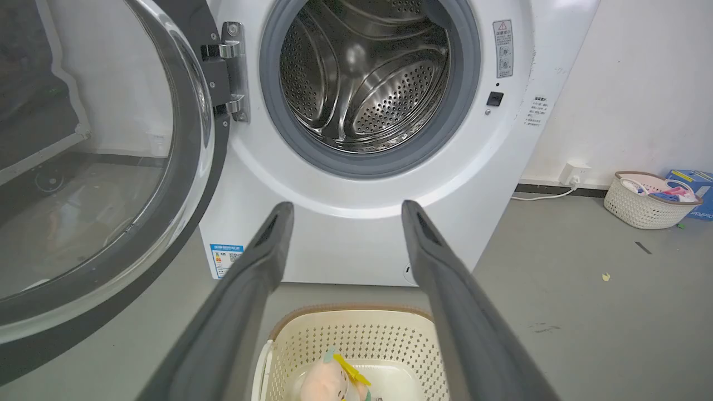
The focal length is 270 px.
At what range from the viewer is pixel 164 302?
58.8cm

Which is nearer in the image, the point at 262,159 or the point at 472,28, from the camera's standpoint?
the point at 472,28

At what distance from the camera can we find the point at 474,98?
43.7cm

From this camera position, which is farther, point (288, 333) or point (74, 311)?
point (288, 333)

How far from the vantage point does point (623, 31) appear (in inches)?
32.89

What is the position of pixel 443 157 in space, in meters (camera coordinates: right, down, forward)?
(0.161, -0.066, 0.489)

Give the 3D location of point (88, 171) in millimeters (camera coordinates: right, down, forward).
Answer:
(-243, -21, 240)

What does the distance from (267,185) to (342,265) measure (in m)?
0.246

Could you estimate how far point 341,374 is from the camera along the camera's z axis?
37.4cm

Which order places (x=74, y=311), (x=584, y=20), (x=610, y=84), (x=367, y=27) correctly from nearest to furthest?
(x=74, y=311), (x=584, y=20), (x=367, y=27), (x=610, y=84)

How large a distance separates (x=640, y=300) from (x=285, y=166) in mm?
1022

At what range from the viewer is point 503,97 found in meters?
0.432

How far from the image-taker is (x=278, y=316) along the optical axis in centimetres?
57.6

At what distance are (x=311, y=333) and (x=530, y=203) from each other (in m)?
1.050

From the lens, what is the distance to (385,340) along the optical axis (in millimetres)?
502

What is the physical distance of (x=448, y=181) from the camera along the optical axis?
512 mm

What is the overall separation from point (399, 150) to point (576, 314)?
645mm

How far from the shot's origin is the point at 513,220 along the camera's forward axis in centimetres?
99.6

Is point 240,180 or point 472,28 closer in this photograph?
point 472,28

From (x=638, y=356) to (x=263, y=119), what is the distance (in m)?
0.953

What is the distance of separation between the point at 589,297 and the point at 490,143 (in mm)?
605

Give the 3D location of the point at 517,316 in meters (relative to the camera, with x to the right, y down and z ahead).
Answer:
(0.402, 0.300, 0.653)

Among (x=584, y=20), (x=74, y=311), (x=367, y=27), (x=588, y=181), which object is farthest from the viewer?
(x=588, y=181)
